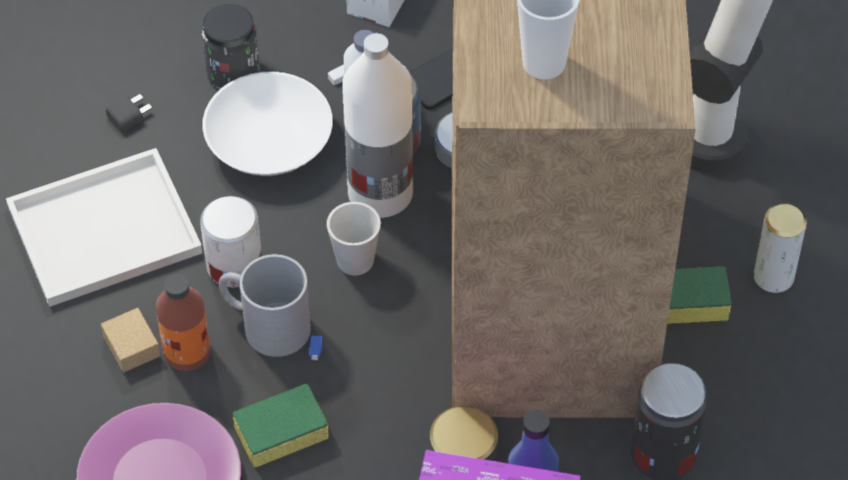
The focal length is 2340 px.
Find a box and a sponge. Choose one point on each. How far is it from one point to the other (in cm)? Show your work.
Box: pixel (130, 340), depth ≈ 300.8 cm
Sponge: pixel (699, 295), depth ≈ 303.6 cm
Offset across the image ≈ 73.6 cm
Depth offset = 303.6 - 300.8 = 2.8 cm
Distance = sqrt(offset across the image^2 + depth offset^2) = sqrt(73.6^2 + 2.8^2) = 73.7 cm
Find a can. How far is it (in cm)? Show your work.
Location: (465, 433)
Edges: (432, 425), (497, 436)
Apparent size = sqrt((497 - 432)^2 + (436 - 425)^2) = 66 px
Actual size ≈ 8.2 cm
Depth = focal length * actual size / apparent size = 2340 * 8.2 / 66 = 290.7 cm
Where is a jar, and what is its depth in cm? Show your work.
Location: (668, 421)
Edges: (635, 416), (701, 427)
Apparent size = sqrt((701 - 635)^2 + (427 - 416)^2) = 67 px
Actual size ≈ 8.1 cm
Depth = focal length * actual size / apparent size = 2340 * 8.1 / 67 = 282.9 cm
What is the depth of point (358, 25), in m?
3.356
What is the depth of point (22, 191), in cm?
318.6
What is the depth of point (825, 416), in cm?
297.5
